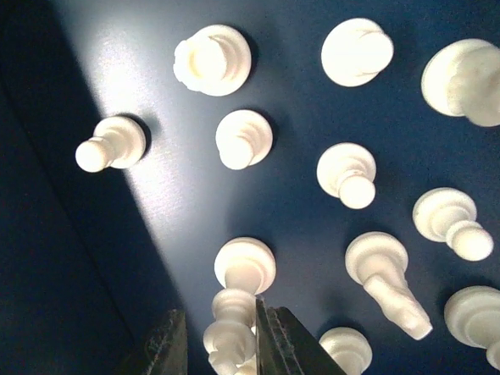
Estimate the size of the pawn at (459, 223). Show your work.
Physical size ≈ 2.2 cm
Opposite edges: (418, 200), (493, 242)
Apparent size = √((493 - 418)² + (242 - 200)²) = 86 px
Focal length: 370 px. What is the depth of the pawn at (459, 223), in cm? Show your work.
Distance = focal length · physical size / apparent size = 370 · 2.2 / 86 = 9.5 cm
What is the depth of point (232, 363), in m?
0.085
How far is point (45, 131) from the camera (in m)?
0.116
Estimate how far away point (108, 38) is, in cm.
10.3
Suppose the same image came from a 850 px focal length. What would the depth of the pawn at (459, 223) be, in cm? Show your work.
Distance = focal length · physical size / apparent size = 850 · 2.2 / 86 = 21.7 cm
